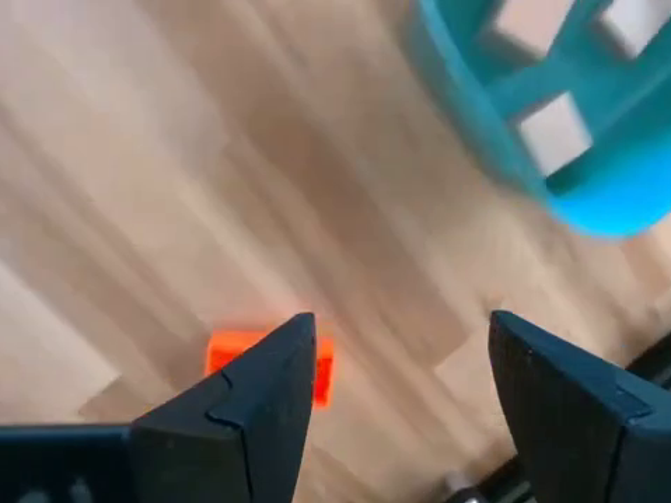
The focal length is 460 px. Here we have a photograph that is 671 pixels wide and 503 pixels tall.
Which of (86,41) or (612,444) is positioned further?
(86,41)

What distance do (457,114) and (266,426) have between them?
0.211 meters

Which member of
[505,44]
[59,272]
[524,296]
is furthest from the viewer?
[524,296]

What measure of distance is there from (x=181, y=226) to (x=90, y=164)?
0.168ft

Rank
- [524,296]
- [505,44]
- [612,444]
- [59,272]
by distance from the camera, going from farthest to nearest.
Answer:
1. [524,296]
2. [59,272]
3. [505,44]
4. [612,444]

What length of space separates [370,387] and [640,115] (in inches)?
8.48

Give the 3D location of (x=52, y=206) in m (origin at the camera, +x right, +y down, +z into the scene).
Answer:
(-0.138, -0.022, 0.229)

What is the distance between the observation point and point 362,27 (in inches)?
8.94

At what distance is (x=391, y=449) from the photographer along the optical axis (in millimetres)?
274

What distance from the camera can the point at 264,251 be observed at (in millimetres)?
244

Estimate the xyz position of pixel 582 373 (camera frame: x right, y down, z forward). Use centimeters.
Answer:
(4.0, 2.0, 7.0)

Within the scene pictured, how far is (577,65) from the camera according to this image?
0.236m

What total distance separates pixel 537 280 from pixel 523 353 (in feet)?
0.649

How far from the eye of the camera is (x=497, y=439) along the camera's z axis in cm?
28.0

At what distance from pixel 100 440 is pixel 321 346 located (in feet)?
0.710

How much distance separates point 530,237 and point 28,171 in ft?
0.865

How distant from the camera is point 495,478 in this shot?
28.1 cm

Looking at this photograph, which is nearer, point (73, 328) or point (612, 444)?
point (612, 444)

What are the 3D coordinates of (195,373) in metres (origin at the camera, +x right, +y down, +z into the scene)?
(-0.076, 0.067, 0.252)

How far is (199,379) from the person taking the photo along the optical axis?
0.253 meters

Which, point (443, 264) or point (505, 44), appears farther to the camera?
point (443, 264)

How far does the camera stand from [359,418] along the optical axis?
0.267 meters

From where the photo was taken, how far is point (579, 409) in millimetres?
66
